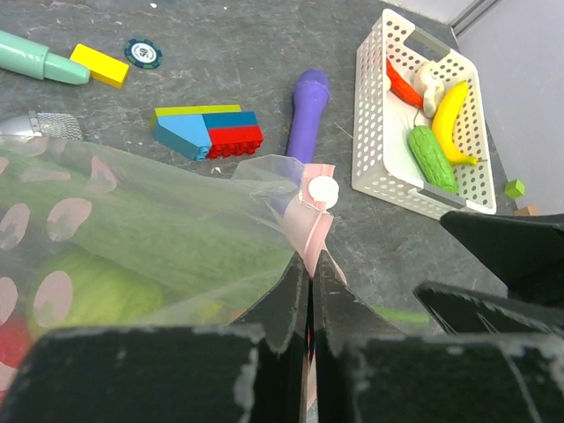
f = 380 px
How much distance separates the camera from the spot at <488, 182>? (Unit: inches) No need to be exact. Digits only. 21
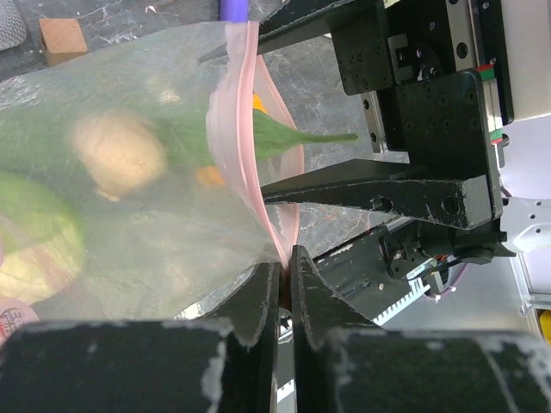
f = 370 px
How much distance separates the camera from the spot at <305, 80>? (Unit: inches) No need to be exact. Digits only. 20
